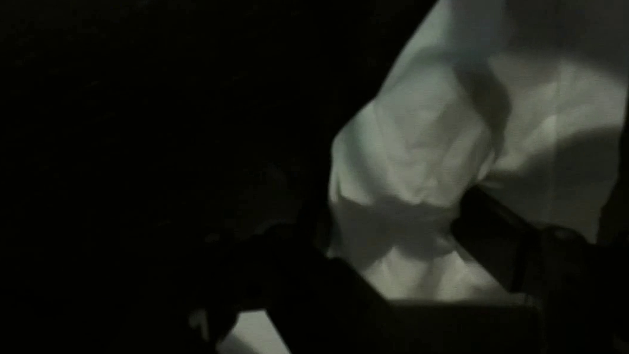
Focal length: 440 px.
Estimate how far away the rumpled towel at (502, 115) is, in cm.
13.6
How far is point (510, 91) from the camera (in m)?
0.125
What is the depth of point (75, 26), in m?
0.120
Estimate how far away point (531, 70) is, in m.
0.121
